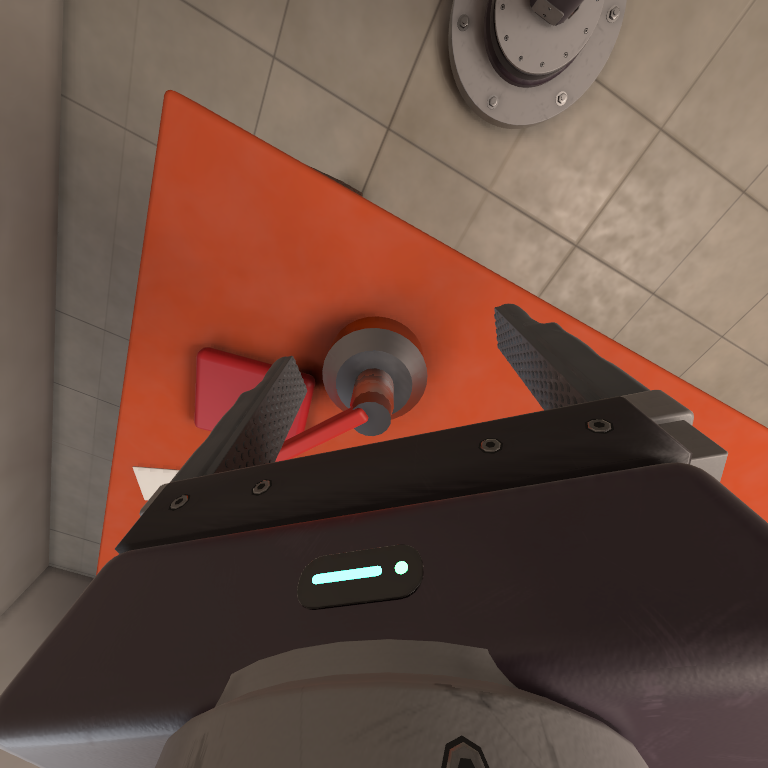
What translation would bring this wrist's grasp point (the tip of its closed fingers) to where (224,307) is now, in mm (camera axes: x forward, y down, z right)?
(139, -57, -161)

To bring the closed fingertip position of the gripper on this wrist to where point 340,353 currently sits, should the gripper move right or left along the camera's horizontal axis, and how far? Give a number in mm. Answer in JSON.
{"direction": "left", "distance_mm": 44}

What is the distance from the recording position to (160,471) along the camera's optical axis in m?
0.425

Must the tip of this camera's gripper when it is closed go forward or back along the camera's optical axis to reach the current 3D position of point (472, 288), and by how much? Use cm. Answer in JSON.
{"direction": "forward", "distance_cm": 12.5}

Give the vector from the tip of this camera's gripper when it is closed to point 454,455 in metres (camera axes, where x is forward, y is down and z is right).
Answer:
(-0.117, 0.032, 0.009)

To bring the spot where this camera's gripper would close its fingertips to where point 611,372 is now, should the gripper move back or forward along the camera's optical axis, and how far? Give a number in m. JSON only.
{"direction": "back", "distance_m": 0.089}

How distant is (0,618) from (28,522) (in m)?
0.538

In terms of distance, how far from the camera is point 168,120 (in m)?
0.255

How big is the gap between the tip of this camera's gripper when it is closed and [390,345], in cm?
10.7

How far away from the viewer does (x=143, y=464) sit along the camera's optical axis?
1.388 feet

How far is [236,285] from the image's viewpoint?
0.314 m

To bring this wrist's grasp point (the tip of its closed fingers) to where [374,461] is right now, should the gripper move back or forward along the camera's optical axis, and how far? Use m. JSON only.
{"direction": "back", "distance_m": 0.113}

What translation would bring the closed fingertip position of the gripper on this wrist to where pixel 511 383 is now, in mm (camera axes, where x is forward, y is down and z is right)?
(171, 17, 130)

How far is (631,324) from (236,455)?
50.11 inches

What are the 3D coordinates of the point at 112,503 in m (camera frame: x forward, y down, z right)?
(0.459, 0.165, -0.374)

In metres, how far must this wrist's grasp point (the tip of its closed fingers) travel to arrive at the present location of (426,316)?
0.151

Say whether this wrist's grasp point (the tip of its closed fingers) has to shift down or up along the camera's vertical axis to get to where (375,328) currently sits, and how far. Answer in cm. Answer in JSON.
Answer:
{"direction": "up", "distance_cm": 3.1}

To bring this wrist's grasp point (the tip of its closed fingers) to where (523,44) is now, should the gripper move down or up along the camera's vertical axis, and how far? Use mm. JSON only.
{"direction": "up", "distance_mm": 670}

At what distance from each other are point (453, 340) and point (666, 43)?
100.5 cm

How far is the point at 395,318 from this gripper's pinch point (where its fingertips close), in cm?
14.8
